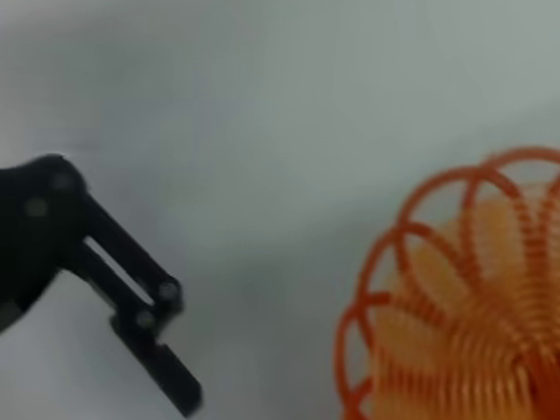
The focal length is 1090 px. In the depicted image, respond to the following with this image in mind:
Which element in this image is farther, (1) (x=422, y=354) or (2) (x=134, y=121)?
(2) (x=134, y=121)

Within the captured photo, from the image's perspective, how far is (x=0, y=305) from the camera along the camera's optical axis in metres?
0.273

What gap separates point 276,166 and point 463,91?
0.240ft

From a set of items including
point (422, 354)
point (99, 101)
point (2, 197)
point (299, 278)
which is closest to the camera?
point (2, 197)

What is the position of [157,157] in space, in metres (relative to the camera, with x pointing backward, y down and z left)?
(-0.418, -0.020, 0.046)

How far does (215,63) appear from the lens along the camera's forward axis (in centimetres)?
43.0

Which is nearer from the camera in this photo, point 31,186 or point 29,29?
point 31,186

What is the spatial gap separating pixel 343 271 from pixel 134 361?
0.256 feet

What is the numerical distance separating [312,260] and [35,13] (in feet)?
0.581

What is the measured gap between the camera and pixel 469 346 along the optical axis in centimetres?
33.1

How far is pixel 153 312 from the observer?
0.291 meters

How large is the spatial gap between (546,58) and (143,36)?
0.163 meters

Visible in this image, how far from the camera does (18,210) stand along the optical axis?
11.06 inches

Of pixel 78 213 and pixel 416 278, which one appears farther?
pixel 416 278

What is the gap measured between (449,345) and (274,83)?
0.443 feet

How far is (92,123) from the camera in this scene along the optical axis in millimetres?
435

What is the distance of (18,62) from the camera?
462mm

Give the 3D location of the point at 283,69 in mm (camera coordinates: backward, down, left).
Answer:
(-419, -53, -2)

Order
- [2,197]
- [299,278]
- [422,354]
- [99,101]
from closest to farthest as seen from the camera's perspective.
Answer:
[2,197], [422,354], [299,278], [99,101]

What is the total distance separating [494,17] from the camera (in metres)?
0.399

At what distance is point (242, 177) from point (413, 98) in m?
0.069

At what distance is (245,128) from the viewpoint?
41.2 cm

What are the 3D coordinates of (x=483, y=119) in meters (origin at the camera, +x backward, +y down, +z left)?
(-0.380, -0.032, -0.072)
